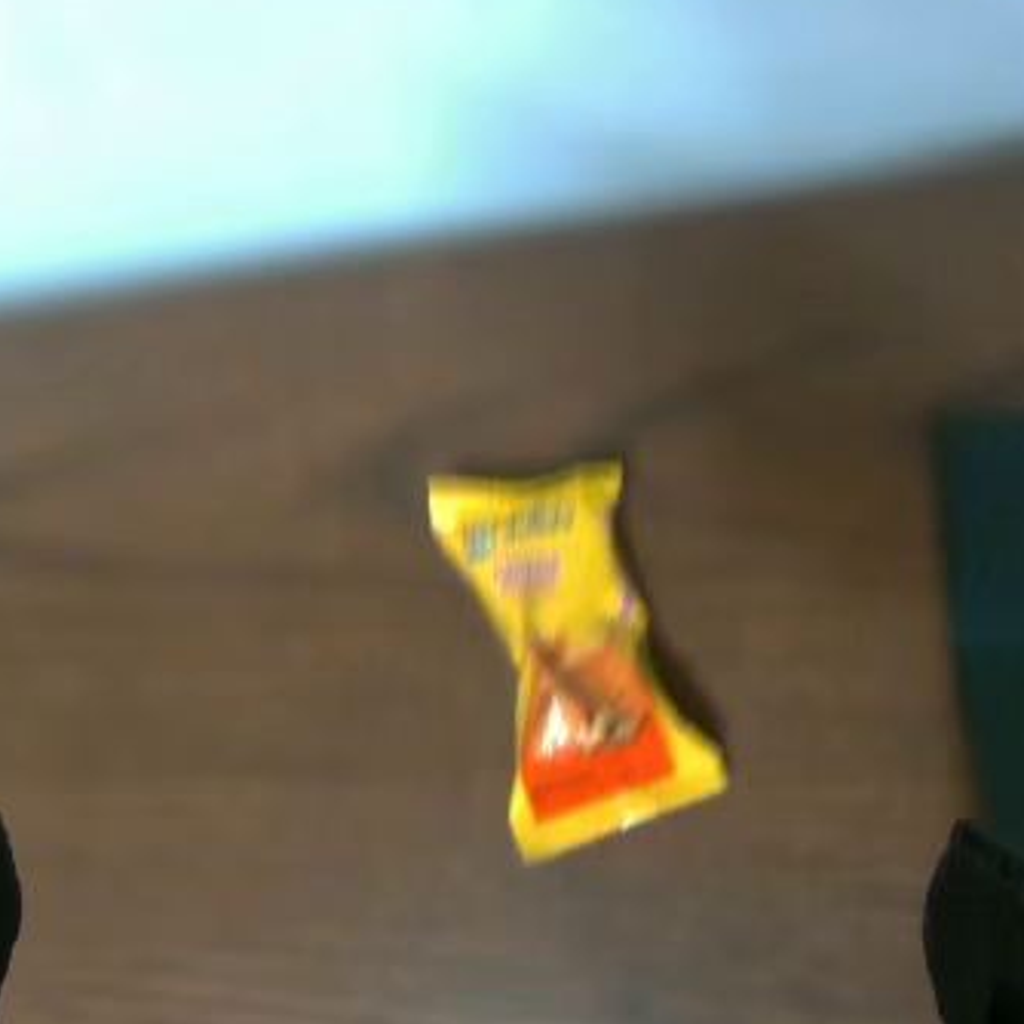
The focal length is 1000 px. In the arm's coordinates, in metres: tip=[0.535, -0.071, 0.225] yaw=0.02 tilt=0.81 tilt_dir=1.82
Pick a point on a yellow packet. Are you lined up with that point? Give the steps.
Yellow packet: pixel (617, 761)
Spot straight below the gripper: (635, 858)
Error right in the image ≈ -0.002 m
Error up in the image ≈ 0.027 m
Image right, in the arm's axes = (cos(yaw), sin(yaw)) = (cos(0.02), sin(0.02)) = (1.000, 0.020)
Image up, in the arm's axes = (-sin(yaw), cos(yaw)) = (-0.020, 1.000)
Move = error right · image right + error up · image up = -0.002 · (1.000, 0.020) + 0.027 · (-0.020, 1.000) = (-0.003, 0.027) m
Target = tip + move = (0.535, -0.071) + (-0.003, 0.027) = (0.532, -0.044) m
Length of the move = √((-0.003)² + 0.027²) = 0.027 m
Lined up (within 0.02 m)? 0.027 ≥ 0.02, so no
